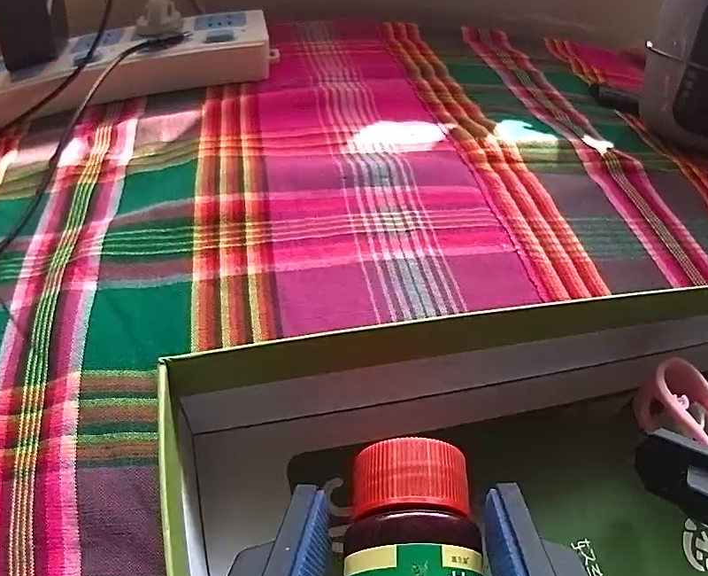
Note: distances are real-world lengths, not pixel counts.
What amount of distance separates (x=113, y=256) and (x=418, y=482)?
14.6cm

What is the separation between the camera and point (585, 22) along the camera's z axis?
443mm

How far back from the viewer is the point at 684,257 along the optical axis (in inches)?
8.90

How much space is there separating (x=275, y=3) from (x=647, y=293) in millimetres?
395

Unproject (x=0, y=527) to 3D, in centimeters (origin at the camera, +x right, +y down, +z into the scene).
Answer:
(-10.4, 6.4, 12.2)

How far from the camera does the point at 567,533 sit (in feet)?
0.425

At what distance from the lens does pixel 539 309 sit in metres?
0.142

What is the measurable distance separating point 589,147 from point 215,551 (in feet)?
0.891

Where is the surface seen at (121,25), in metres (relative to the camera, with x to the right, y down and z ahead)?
(-0.203, -0.232, 0.406)

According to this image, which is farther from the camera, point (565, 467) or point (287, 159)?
point (287, 159)

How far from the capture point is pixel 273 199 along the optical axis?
0.733ft

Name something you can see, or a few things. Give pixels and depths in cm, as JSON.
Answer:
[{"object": "shallow box", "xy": [490, 324], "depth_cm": 14.1}, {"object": "black charger", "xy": [28, 10], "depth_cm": 25.6}, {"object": "medicine bottle", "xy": [413, 566], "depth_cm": 9.3}, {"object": "white power strip", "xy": [83, 82], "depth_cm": 27.8}]

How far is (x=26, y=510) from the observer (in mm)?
126

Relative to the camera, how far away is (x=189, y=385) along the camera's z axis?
131mm

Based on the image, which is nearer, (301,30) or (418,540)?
(418,540)

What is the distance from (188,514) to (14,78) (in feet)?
0.982

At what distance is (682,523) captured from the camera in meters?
0.131

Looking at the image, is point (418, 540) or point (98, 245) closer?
point (418, 540)
